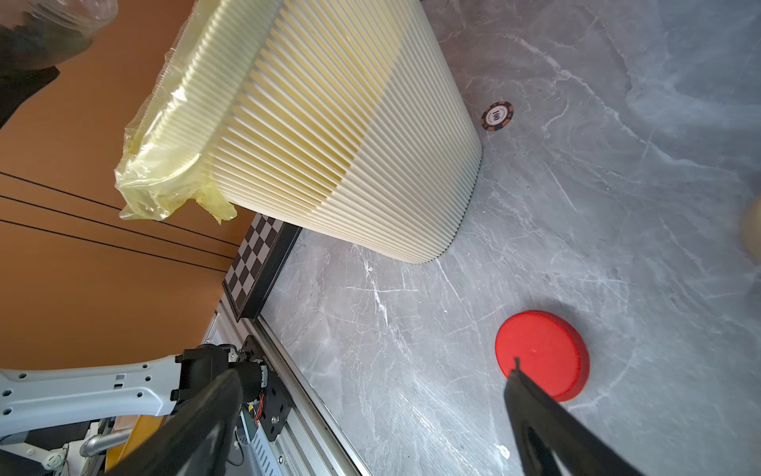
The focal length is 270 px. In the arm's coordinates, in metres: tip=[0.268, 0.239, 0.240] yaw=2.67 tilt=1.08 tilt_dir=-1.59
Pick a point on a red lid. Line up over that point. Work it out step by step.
Red lid: at (537, 338)
Where the gripper would land: (525, 377)
Offset right in the image ≈ 0.023 m
Offset up in the image ≈ 0.029 m
Image right, in the arm's axes = (cos(yaw), sin(yaw)) = (cos(2.67), sin(2.67)) = (-0.891, 0.454)
Image up, in the arm's axes = (-sin(yaw), cos(yaw)) = (-0.454, -0.891)
Move = offset right × image right + offset up × image up = 0.023 × (-0.891, 0.454) + 0.029 × (-0.454, -0.891) = (-0.034, -0.015) m
Goal = tip + move = (0.268, 0.239) + (-0.034, -0.015) = (0.234, 0.224) m
Length of the move = √((-0.034)² + (-0.015)²) = 0.037 m
Lined up before the move (within 0.02 m)? 0.037 ≥ 0.02, so no
